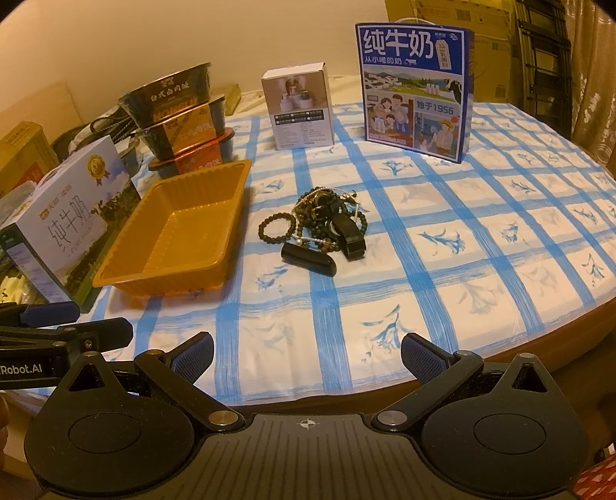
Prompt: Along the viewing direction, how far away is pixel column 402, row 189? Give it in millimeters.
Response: I'd say 459 mm.

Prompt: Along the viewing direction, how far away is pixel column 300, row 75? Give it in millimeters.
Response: I'd say 503 mm.

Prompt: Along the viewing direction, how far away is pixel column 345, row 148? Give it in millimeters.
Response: I'd say 586 mm.

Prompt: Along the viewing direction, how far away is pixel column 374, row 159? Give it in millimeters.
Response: I'd say 545 mm.

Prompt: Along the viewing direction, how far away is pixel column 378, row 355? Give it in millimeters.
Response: I'd say 270 mm.

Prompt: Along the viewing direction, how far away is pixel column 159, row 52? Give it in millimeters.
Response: I'd say 959 mm.

